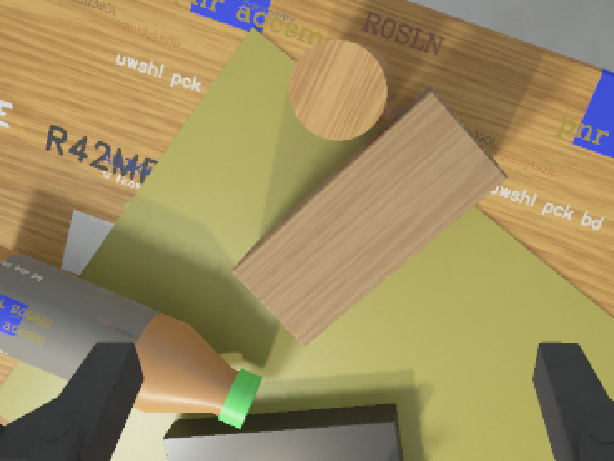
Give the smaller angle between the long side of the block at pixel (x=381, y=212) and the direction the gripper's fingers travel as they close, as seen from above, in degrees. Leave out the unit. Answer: 42
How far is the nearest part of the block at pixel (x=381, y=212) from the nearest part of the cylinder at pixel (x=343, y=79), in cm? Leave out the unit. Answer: 0.6
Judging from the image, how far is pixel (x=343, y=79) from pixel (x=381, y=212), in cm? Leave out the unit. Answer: 6.6
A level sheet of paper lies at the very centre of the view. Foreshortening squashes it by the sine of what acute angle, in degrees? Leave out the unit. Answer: 72
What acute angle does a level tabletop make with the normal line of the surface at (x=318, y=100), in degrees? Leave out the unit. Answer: 90
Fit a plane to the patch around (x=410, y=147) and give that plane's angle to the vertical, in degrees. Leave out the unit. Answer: 90
